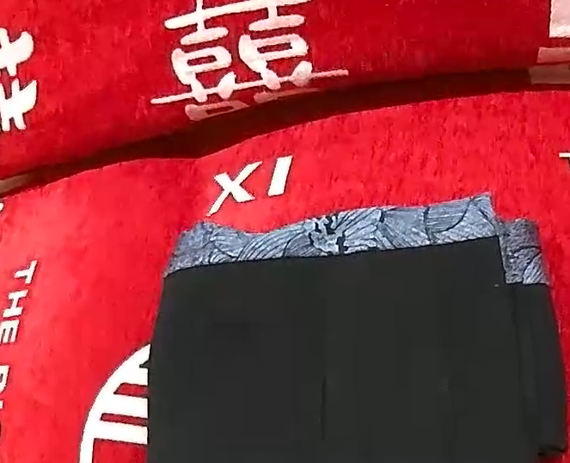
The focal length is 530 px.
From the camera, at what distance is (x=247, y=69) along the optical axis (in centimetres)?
52.2

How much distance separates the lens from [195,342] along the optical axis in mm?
376

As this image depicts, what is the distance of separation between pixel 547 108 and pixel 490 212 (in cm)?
22.7

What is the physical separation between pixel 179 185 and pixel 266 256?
26.1cm

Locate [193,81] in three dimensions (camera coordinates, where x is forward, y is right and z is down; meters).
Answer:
(0.538, -0.099, -0.160)

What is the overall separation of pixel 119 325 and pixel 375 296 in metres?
0.291

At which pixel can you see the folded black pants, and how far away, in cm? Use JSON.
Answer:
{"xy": [355, 382], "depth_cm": 32.2}

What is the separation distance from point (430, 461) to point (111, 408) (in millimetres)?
319

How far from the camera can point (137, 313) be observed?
523 mm

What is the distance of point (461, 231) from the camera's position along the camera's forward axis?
336 mm

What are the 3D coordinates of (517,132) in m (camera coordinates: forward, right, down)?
(0.471, 0.213, -0.104)

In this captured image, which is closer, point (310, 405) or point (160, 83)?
point (310, 405)

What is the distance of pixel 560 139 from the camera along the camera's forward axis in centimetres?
45.2

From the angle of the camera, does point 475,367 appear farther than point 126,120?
No

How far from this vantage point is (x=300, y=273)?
14.66 inches

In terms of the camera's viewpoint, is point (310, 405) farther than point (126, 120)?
No

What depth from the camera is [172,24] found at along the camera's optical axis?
514 millimetres

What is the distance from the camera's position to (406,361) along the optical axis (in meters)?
0.315
